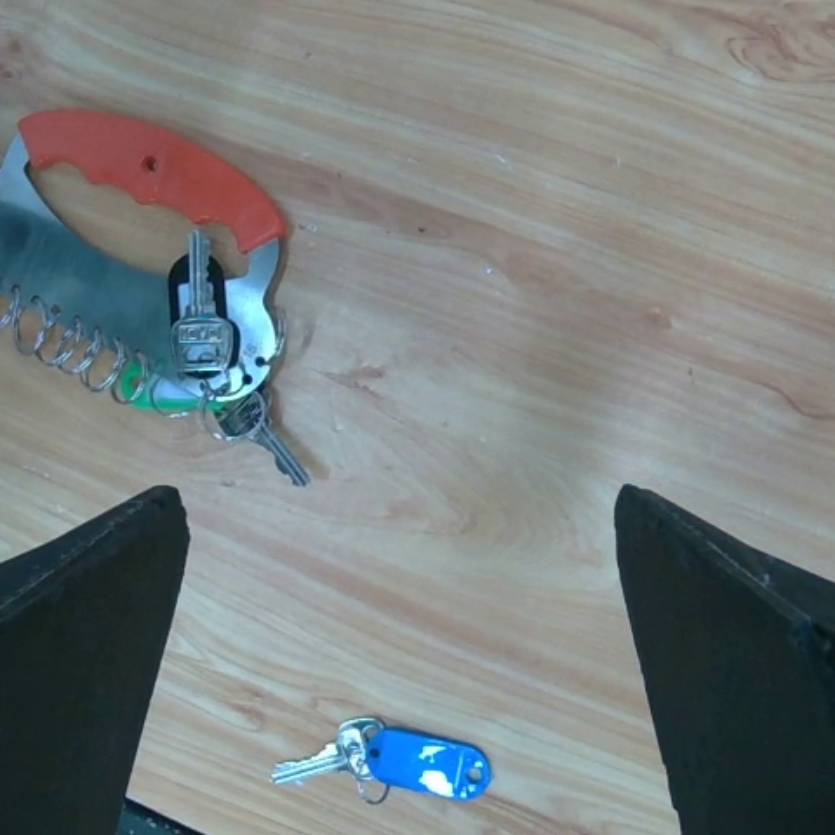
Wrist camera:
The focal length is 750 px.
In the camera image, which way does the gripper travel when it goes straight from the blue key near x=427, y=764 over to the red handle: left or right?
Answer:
left
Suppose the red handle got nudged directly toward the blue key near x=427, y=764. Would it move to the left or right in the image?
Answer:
right
